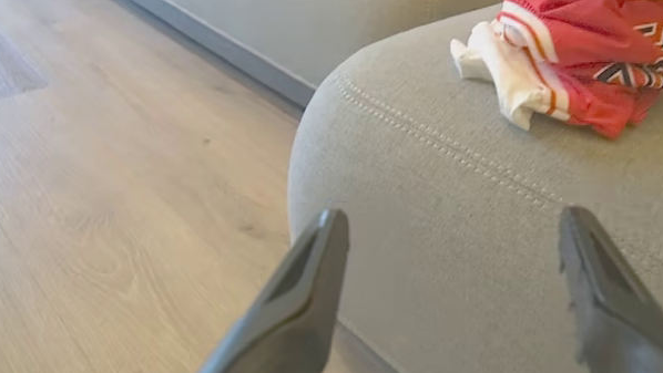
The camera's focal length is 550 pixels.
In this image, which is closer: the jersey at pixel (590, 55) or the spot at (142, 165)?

I'd say the jersey at pixel (590, 55).

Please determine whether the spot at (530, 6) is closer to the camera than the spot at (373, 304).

yes

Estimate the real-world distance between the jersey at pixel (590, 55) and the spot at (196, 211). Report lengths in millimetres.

Best guess: 617 mm.

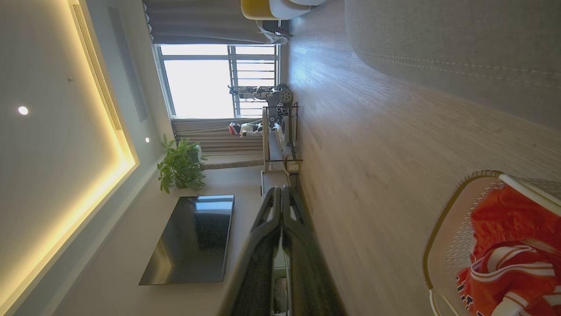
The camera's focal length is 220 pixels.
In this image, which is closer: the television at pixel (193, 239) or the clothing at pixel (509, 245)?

I'd say the clothing.

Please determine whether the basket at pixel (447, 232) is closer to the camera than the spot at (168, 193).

yes

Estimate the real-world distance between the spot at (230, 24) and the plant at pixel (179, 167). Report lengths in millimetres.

Best guess: 2301 mm.

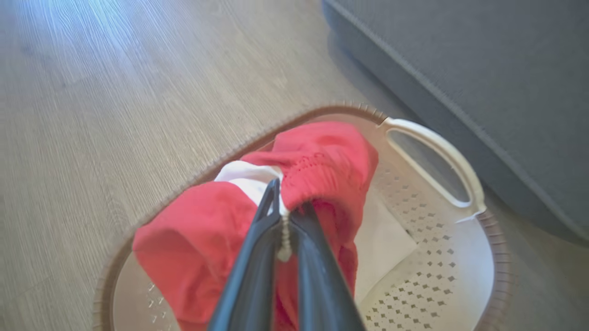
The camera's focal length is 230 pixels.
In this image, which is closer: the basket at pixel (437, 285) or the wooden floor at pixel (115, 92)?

I'd say the basket.

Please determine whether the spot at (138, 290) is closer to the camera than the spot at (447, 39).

yes

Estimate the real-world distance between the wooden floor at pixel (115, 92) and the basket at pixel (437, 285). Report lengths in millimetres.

Best guess: 545 mm.

